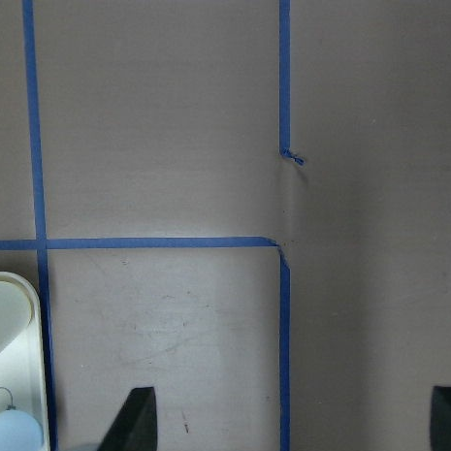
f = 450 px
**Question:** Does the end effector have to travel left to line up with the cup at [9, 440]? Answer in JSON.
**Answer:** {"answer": true}

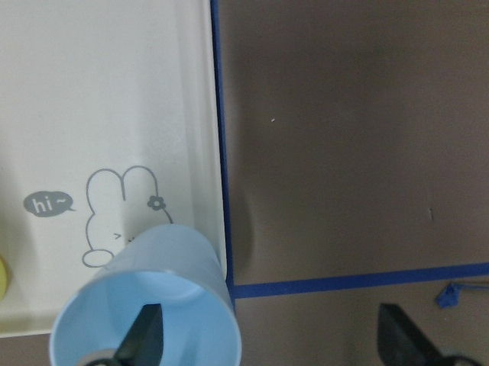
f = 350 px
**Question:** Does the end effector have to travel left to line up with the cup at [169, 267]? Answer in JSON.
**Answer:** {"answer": true}

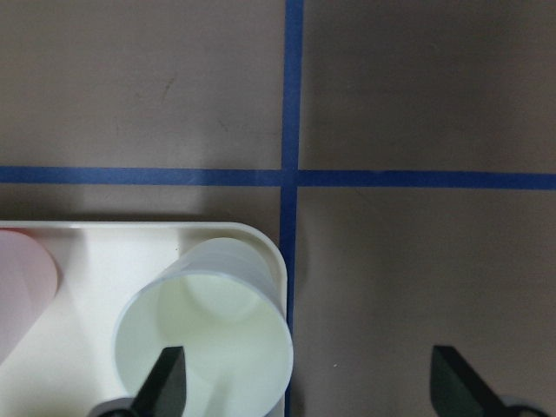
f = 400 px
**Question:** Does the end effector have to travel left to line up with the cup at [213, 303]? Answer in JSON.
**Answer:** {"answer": true}

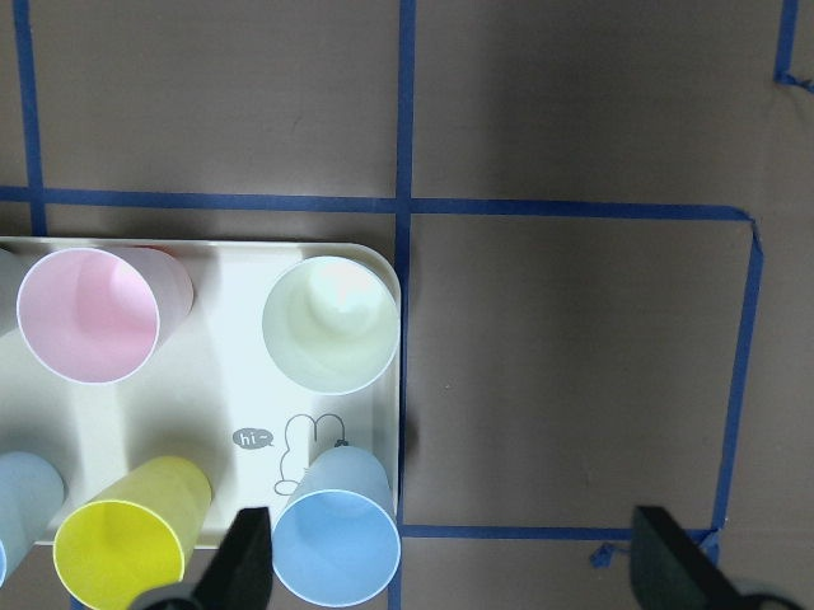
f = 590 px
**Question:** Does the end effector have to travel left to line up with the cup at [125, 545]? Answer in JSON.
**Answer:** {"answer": true}

